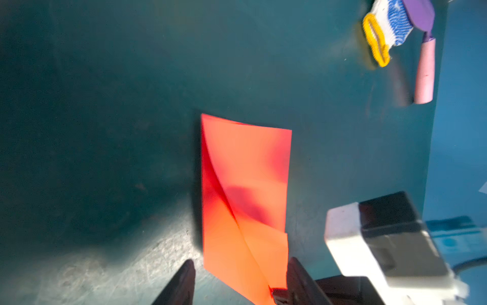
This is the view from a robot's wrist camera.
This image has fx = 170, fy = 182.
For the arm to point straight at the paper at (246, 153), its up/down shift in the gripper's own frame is 2.3 centimetres up.
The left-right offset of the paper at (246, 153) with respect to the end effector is 0.6 centimetres right.
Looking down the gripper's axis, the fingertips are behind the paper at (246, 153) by 7.9 centimetres.
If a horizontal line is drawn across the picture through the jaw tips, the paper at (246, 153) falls above it.
